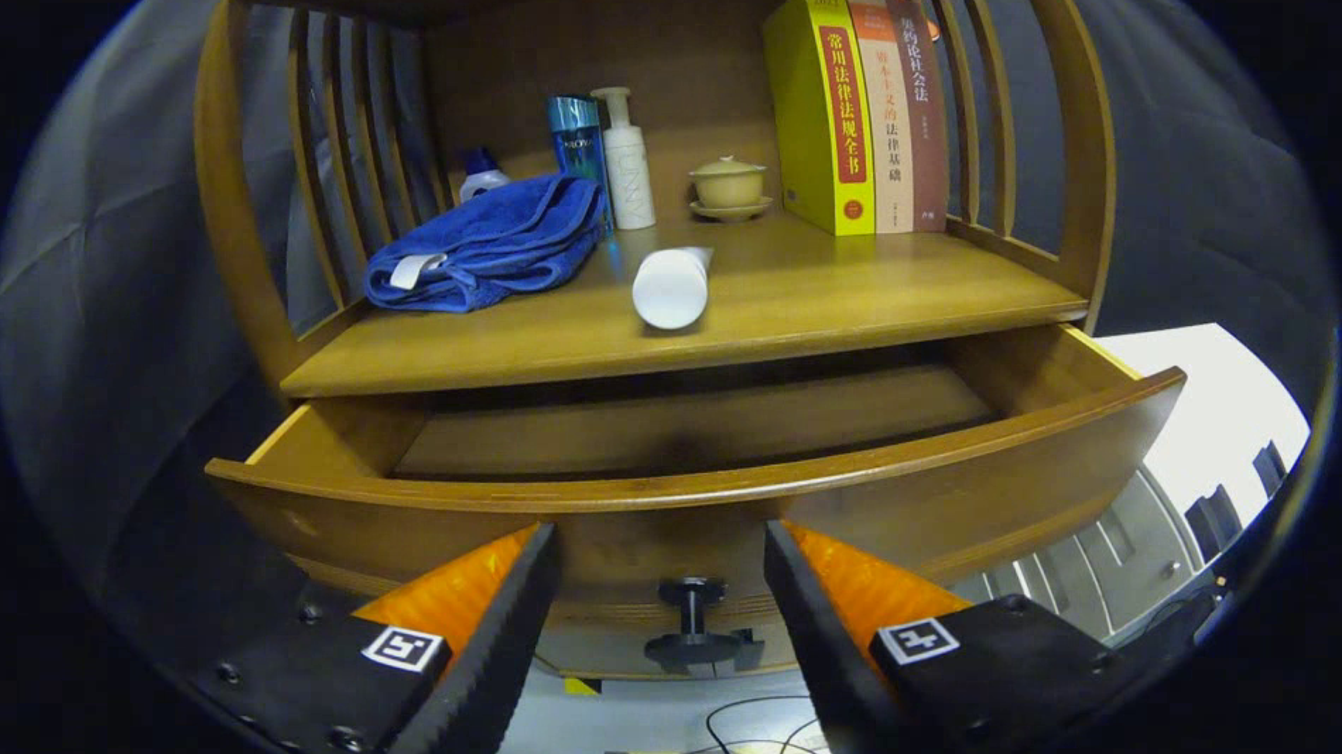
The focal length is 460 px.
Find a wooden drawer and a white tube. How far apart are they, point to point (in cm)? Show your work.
Wooden drawer: at (904, 486), depth ≈ 14.4 cm
White tube: at (673, 285), depth ≈ 22.5 cm
Gap across the image ≈ 12.4 cm
Depth gap = 22.5 - 14.4 = 8.1 cm
Total distance = sqrt(gap across the image^2 + depth gap^2) = sqrt(12.4^2 + 8.1^2) = 14.8 cm
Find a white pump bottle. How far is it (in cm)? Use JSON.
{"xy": [627, 161], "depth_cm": 49.6}
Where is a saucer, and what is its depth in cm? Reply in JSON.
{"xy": [729, 213], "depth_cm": 48.2}
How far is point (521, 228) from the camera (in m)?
0.331
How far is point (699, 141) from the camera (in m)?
0.520
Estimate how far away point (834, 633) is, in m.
0.076
